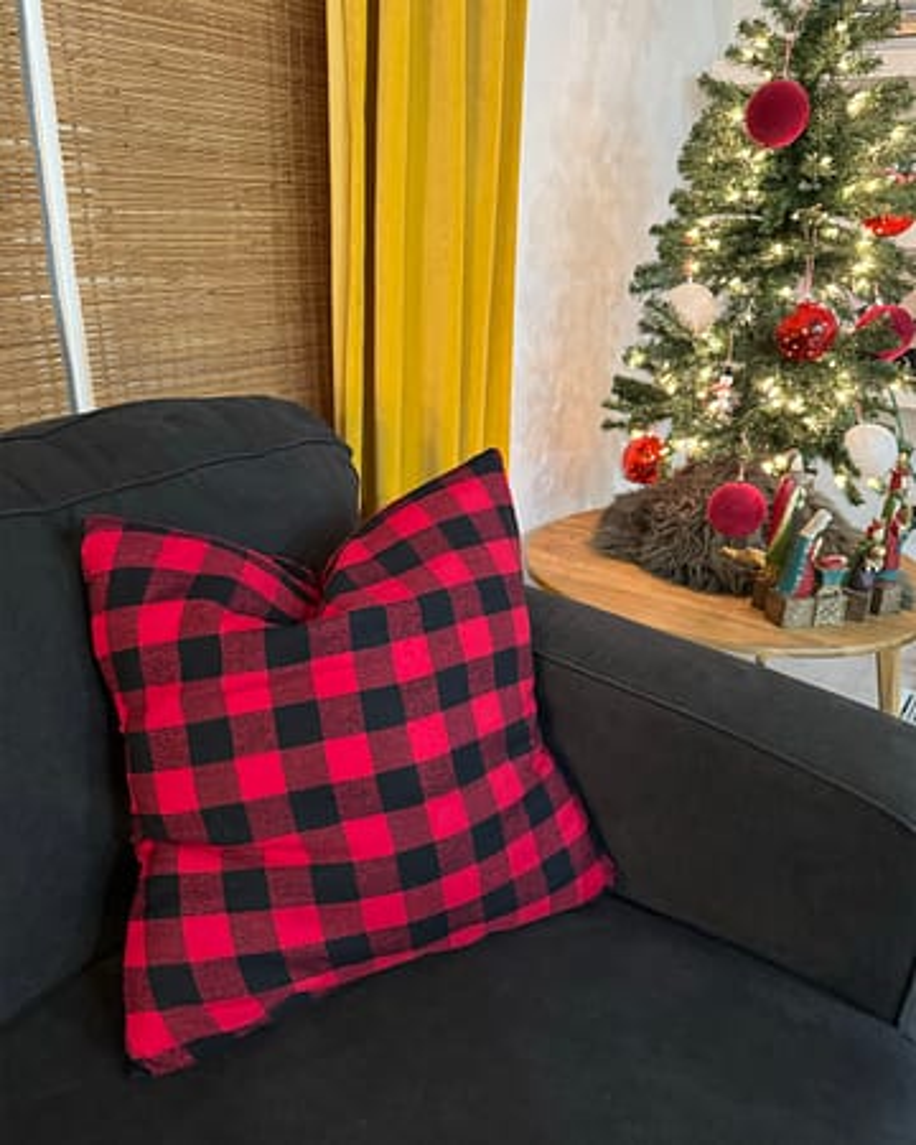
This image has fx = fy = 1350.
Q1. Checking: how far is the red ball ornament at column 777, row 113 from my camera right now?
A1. 1.58 meters

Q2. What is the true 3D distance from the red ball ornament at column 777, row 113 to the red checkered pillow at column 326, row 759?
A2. 0.97 meters

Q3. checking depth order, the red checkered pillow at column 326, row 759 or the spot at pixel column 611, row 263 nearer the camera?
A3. The red checkered pillow at column 326, row 759

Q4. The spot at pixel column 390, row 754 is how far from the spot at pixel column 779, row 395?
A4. 0.87 meters

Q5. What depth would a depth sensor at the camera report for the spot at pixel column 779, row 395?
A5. 1.75 meters

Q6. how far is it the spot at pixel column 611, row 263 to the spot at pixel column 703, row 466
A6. 0.62 meters

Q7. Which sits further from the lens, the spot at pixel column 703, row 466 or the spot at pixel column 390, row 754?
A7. The spot at pixel column 703, row 466

